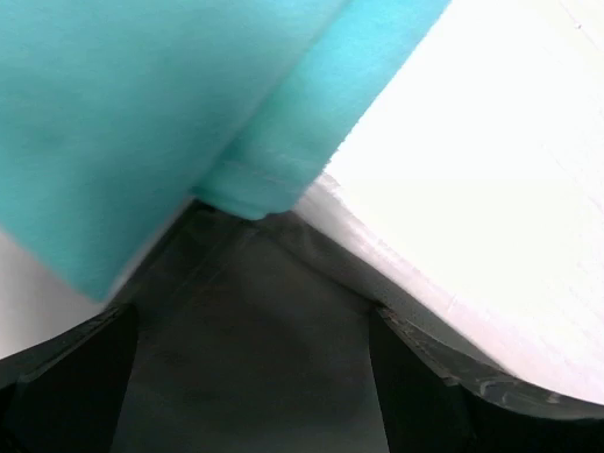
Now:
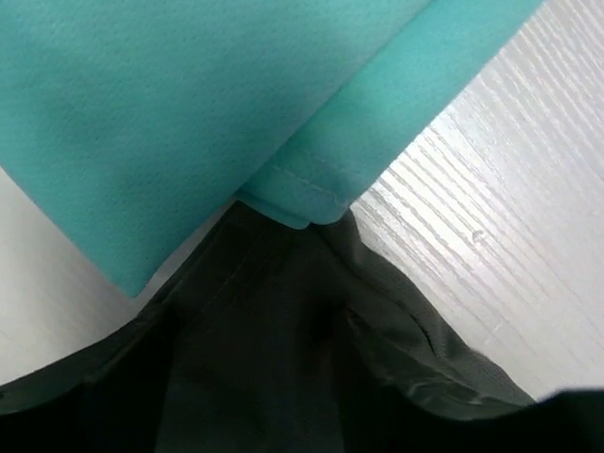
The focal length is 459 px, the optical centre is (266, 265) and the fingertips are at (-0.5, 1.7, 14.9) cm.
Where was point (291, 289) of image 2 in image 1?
[260, 280]
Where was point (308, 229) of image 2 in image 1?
[266, 219]
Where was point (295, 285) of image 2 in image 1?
[263, 276]
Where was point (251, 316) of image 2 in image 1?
[225, 310]
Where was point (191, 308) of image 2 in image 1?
[154, 306]
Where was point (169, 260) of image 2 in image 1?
[130, 261]
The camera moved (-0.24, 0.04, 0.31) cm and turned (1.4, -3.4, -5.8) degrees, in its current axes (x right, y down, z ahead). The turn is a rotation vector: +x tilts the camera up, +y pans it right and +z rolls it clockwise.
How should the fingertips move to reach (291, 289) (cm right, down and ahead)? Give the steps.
In image 1: (260, 280)
Lens distortion: small
Without the rotation = (260, 280) rotated by (-1.4, 3.4, 5.8) degrees = (285, 292)
Shift in x = 285 - 291 = -6 px, too small to triangulate
Estimated depth ≈ 14.4 cm
Right of the camera = (x - centre x) · depth / focal length = (291 - 266) · 14.4 / 459 = 0.8 cm
Down from the camera = (y - centre y) · depth / focal length = (289 - 265) · 14.4 / 459 = 0.8 cm
From the fingertips = (right, down, depth) - fingertips = (0.8, 0.8, 14.4) - (-0.5, 1.7, 14.9) = (1.3, -0.9, -0.5) cm
Between the fingers? yes
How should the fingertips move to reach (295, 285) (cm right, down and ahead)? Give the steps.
In image 1: (263, 276)
Lens distortion: small
Without the rotation = (263, 276) rotated by (-1.4, 3.4, 5.8) degrees = (289, 288)
Shift in x = 289 - 295 = -6 px, too small to triangulate
Estimated depth ≈ 14.4 cm
Right of the camera = (x - centre x) · depth / focal length = (295 - 266) · 14.4 / 459 = 0.9 cm
Down from the camera = (y - centre y) · depth / focal length = (285 - 265) · 14.4 / 459 = 0.6 cm
From the fingertips = (right, down, depth) - fingertips = (0.9, 0.6, 14.4) - (-0.5, 1.7, 14.9) = (1.4, -1.1, -0.5) cm
Between the fingers? maybe
